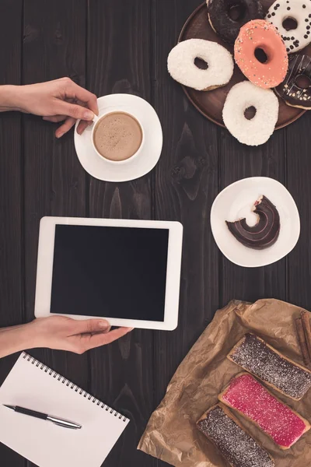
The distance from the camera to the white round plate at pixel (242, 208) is 1183 millimeters.
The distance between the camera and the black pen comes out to 1193 millimeters.
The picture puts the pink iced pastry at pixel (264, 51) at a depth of 1161 millimeters.
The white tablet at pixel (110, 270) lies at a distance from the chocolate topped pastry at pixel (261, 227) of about 261 millimeters.
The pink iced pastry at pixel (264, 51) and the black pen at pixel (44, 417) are 702 millimeters apart.
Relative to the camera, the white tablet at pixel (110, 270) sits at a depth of 1195 millimeters.
